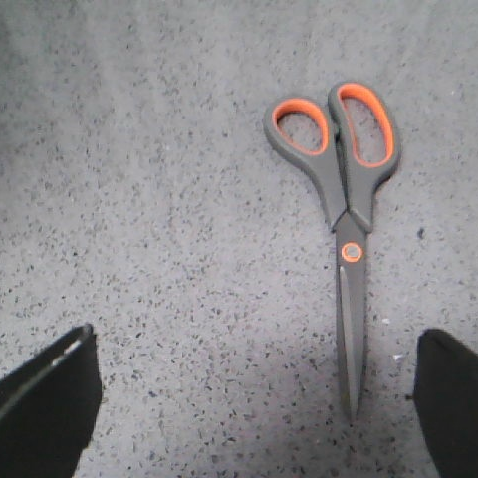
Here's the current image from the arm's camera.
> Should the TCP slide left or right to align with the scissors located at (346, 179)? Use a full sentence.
From the hand's current position, the scissors located at (346, 179) is to the right.
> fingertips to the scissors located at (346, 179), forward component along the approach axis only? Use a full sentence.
The forward offset of the scissors located at (346, 179) from the gripper's fingertips along the approach axis is 17.1 centimetres.
